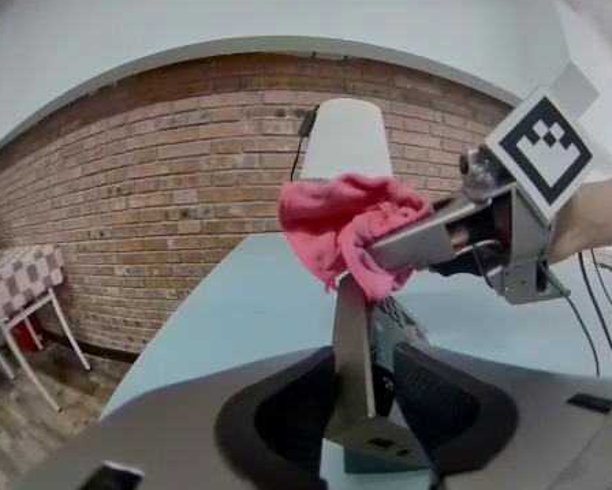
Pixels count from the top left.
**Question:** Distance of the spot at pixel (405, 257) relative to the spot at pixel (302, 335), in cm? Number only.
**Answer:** 17.9

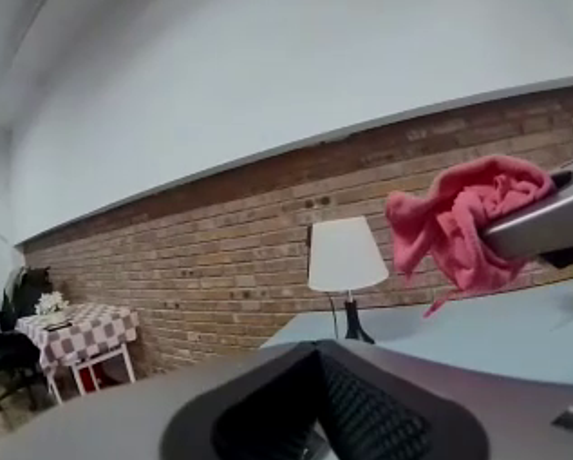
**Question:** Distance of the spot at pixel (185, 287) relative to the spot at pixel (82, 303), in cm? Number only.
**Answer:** 140.5

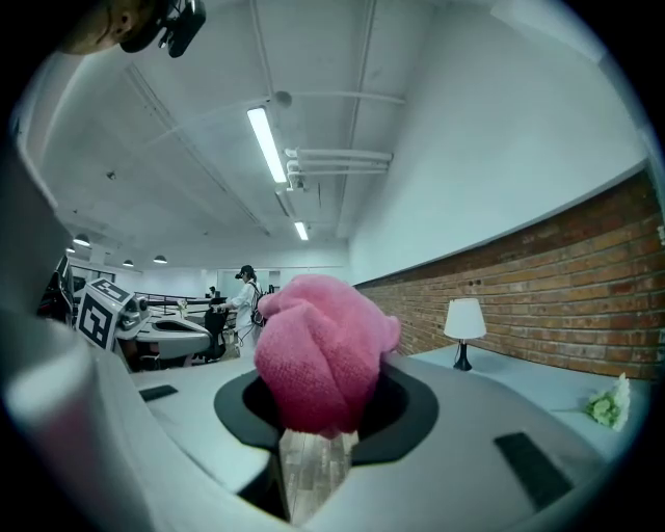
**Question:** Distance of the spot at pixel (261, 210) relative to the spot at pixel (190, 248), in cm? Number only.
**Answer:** 316.1

